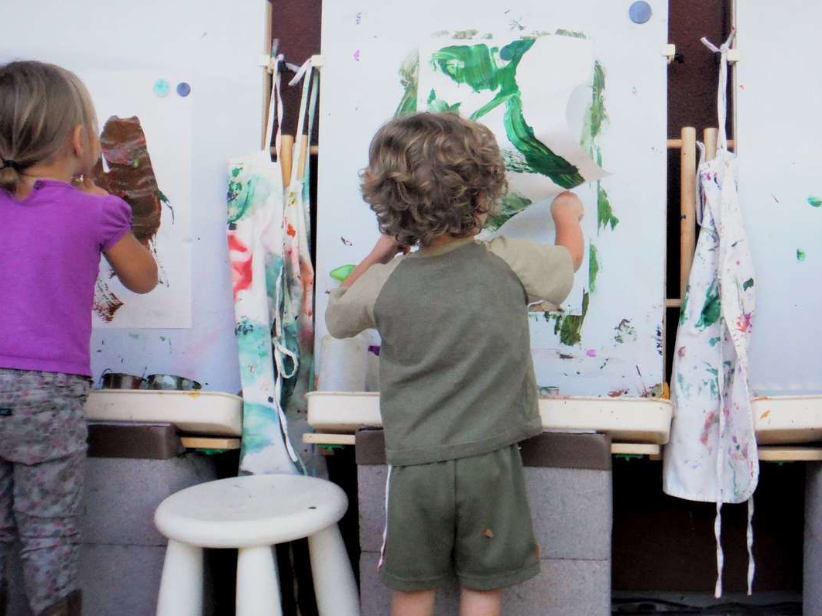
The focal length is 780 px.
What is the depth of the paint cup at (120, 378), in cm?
170.9
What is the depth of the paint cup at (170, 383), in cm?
173.1
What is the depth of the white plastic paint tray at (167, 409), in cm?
160.4
